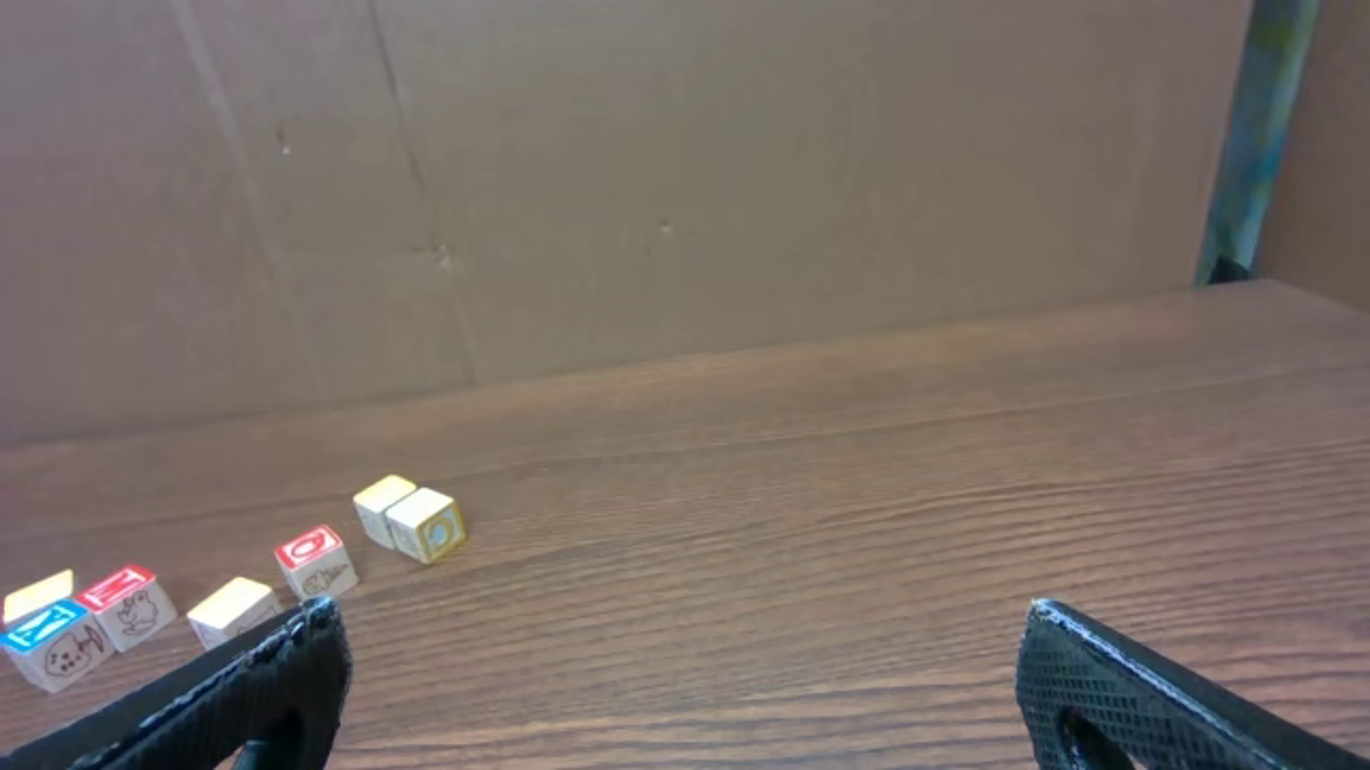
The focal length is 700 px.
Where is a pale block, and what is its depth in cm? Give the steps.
Position in the image: (125, 599)
Opposite edges: (110, 578), (148, 635)
Size in the image = sqrt((148 - 110)^2 + (635 - 578)^2) = 69 px
Actual size ≈ 3.8 cm
Depth = focal length * actual size / size in the image = 700 * 3.8 / 69 = 38.6 cm
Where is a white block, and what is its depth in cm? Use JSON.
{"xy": [240, 608], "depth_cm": 35.1}
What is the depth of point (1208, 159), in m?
0.583
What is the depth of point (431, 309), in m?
0.615
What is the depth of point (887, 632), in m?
0.319
